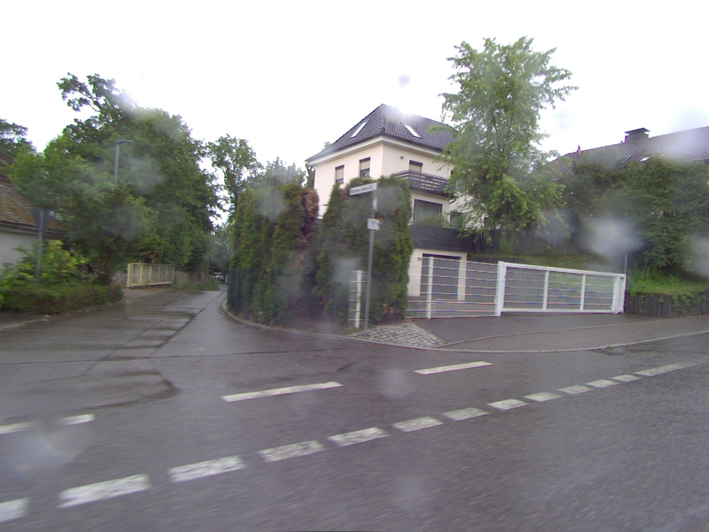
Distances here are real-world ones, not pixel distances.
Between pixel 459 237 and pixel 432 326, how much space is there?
521 inches

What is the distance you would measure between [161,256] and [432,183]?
1862 centimetres

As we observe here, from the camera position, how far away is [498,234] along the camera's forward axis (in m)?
21.4

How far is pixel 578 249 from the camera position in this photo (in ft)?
66.5

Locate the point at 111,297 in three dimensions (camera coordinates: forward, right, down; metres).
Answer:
(16.37, -9.37, 1.16)

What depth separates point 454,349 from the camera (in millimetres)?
8384

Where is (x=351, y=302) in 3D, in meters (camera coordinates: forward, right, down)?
(9.53, -0.08, 0.77)

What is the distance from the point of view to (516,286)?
12.6 metres

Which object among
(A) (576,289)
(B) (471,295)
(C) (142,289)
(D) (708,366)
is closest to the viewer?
(D) (708,366)

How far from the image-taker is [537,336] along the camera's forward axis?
31.5ft

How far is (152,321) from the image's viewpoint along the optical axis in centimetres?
1049

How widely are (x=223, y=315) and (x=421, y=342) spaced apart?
618cm

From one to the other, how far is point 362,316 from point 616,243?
608 inches

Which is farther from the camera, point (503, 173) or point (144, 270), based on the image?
point (144, 270)

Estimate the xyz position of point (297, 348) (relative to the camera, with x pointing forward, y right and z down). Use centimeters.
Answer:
(1014, -136, 185)

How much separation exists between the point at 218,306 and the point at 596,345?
36.5 feet

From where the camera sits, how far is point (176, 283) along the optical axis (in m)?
29.3

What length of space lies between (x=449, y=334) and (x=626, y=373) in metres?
3.27

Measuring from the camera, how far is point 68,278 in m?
13.3

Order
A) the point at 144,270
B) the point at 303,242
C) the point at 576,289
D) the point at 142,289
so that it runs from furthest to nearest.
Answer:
the point at 144,270, the point at 142,289, the point at 576,289, the point at 303,242

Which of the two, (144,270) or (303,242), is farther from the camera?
(144,270)

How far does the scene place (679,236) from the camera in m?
15.9

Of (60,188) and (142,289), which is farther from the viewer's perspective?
(142,289)
